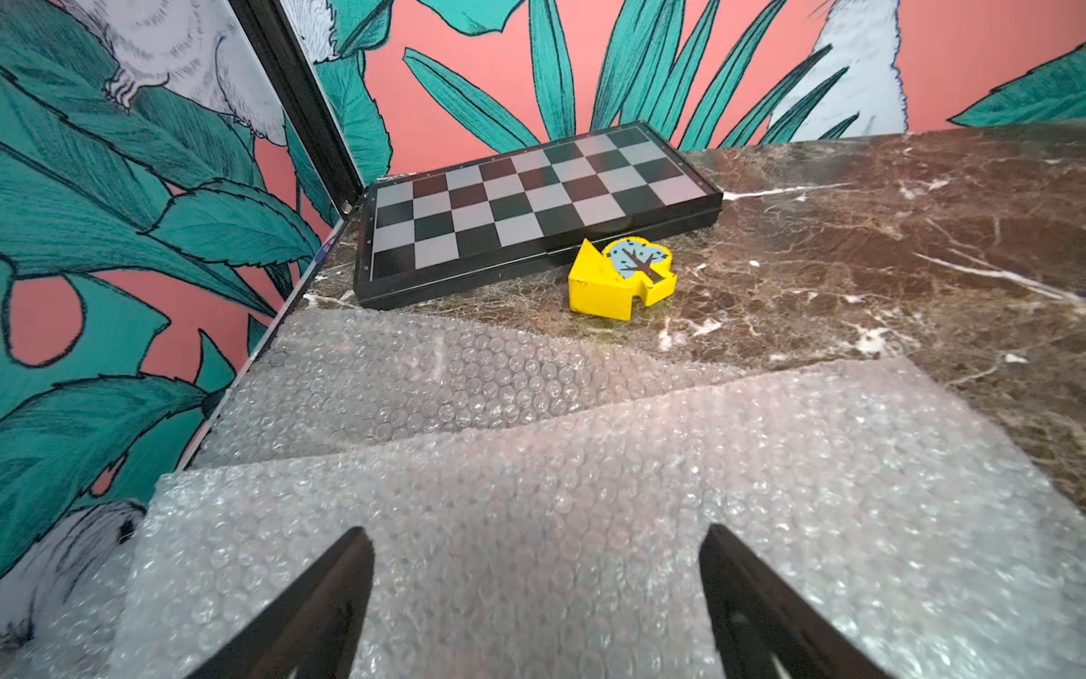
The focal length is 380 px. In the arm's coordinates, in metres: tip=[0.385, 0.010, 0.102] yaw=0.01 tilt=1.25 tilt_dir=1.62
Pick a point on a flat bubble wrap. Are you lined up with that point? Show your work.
Flat bubble wrap: at (529, 447)
Spot straight below the gripper: (555, 613)
Offset right in the picture ~ -0.011 m
Offset up in the picture ~ 0.066 m
Picture right, in the arm's axes = (cos(yaw), sin(yaw)) = (cos(0.01), sin(0.01)) = (1.000, 0.010)
Picture up, in the arm's axes = (-sin(yaw), cos(yaw)) = (-0.010, 1.000)
Move = offset right * picture right + offset up * picture up = -0.011 * (1.000, 0.010) + 0.066 * (-0.010, 1.000) = (-0.012, 0.066) m
Goal = tip + move = (0.385, 0.010) + (-0.012, 0.066) = (0.373, 0.076) m
Distance to move = sqrt((-0.012)**2 + 0.066**2) = 0.067 m
Lined up (within 0.02 m)? 0.067 >= 0.02, so no
